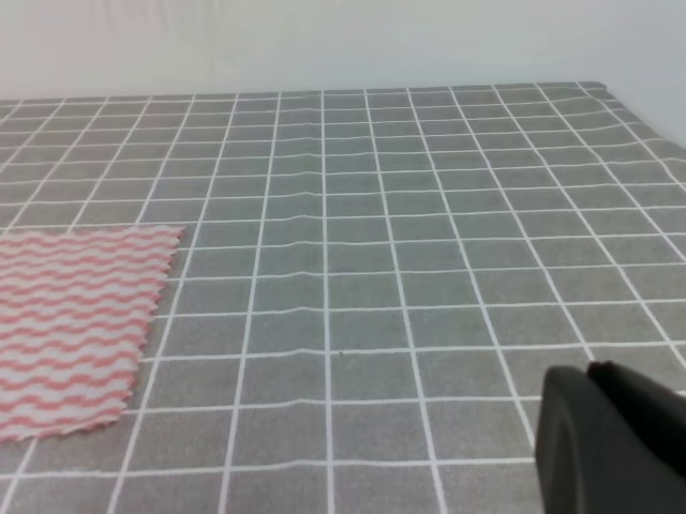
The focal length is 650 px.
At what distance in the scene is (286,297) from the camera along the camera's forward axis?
1.394 feet

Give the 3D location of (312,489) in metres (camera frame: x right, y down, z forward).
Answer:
(-0.008, 0.099, 0.300)

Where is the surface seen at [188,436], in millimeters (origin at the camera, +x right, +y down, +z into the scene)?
(-72, 81, 329)

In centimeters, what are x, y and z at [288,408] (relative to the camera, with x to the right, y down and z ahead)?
(-2.2, 7.0, 34.2)

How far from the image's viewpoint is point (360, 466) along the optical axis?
0.310 meters

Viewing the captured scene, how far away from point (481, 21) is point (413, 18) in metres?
0.075

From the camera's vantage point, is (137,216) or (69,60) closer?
(137,216)

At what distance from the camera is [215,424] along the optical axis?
33.5 cm

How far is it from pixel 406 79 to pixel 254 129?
7.83 inches

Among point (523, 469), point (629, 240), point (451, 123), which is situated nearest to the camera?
point (523, 469)

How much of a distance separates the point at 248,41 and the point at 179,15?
76 mm

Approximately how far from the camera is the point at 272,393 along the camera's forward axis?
1.154ft

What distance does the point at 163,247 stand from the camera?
47.9 centimetres

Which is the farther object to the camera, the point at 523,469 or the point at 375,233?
the point at 375,233

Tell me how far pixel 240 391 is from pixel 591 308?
0.221 meters

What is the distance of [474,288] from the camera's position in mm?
429

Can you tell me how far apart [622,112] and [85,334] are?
1.868ft

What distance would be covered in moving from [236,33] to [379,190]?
0.954ft

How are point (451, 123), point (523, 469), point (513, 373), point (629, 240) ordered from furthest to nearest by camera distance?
point (451, 123), point (629, 240), point (513, 373), point (523, 469)

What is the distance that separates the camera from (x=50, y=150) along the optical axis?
63.2 centimetres

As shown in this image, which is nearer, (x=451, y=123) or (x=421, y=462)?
(x=421, y=462)

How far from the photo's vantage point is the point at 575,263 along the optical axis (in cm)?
45.1

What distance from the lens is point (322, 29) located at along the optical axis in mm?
715
